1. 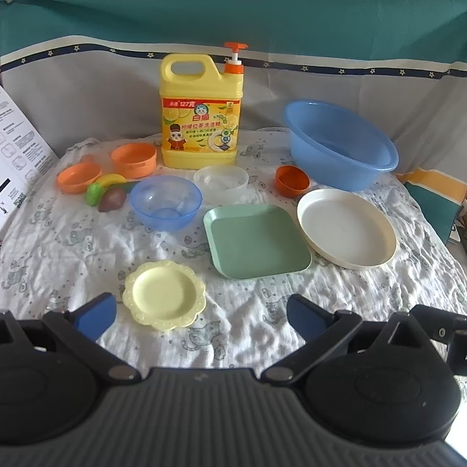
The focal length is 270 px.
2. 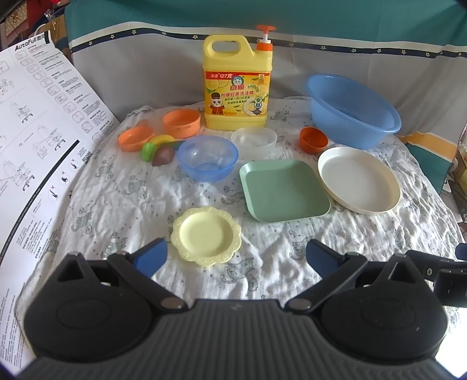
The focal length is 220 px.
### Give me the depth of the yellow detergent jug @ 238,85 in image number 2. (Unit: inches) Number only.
17.0

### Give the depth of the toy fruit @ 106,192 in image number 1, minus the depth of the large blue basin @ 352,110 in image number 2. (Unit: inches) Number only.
-6.0

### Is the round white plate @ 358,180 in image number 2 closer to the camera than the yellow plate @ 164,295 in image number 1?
no

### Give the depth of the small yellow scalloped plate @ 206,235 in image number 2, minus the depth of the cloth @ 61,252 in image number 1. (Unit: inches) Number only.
-2.4

